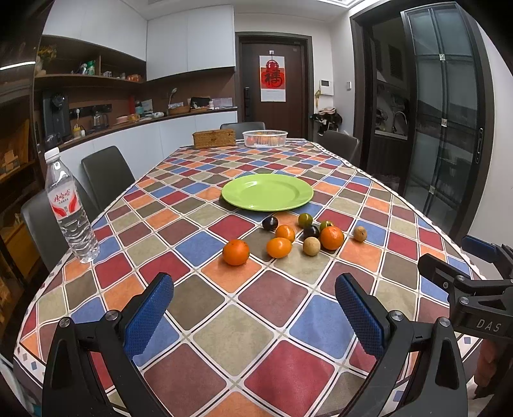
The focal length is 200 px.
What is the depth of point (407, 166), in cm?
120.6
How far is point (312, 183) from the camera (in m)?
0.555
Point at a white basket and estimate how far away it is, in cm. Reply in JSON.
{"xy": [253, 138], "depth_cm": 100.5}
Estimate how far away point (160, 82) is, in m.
1.749
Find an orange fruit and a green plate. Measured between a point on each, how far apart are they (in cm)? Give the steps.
Orange fruit: at (236, 251), depth ≈ 27.0 cm
Green plate: at (257, 191), depth ≈ 49.6 cm
Difference across the image ≈ 11.7 cm
Depth difference = 49.6 - 27.0 = 22.6 cm
Total distance = √(difference across the image² + depth difference²) = √(11.7² + 22.6²) = 25.4 cm
